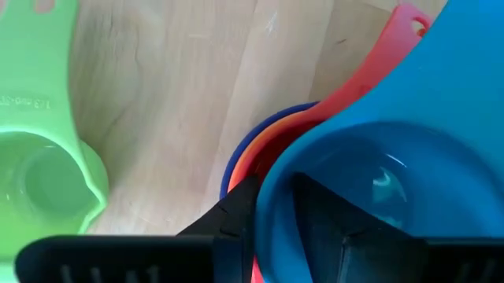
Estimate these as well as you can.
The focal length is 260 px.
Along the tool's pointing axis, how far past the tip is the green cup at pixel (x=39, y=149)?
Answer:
3.7 centimeters forward.
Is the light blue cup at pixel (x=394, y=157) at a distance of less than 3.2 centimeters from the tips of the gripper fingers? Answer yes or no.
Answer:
no
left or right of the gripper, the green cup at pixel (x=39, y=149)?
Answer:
My answer: left.
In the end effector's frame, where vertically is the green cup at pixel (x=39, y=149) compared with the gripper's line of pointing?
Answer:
Shift 0.3 centimeters up to line up.
